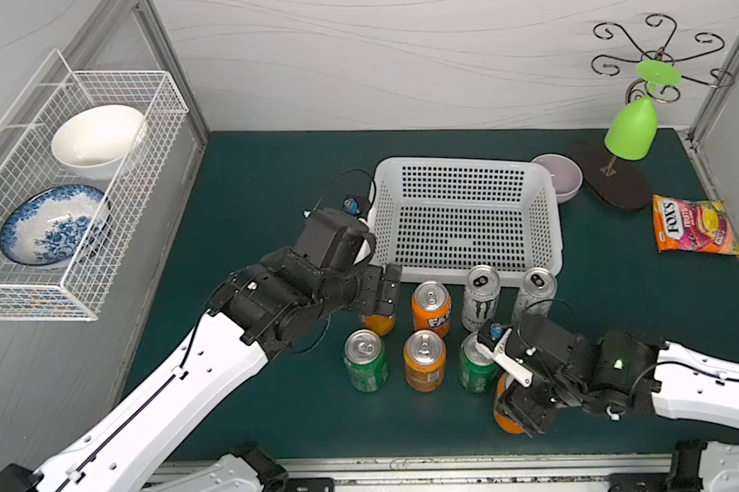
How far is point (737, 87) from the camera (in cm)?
114.3
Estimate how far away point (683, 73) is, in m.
0.90
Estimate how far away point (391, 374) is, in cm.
86.9
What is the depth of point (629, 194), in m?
1.12
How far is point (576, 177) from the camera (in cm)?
109.7
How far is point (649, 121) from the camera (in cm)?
94.5
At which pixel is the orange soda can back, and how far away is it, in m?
(425, 350), 0.789 m
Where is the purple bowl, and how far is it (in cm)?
(567, 174), 112.1 cm
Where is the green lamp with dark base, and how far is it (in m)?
(624, 182), 1.140 m
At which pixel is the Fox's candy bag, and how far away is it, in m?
(680, 225), 1.046 m
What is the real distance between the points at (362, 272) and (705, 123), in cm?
96.7
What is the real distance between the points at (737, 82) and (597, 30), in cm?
39.2
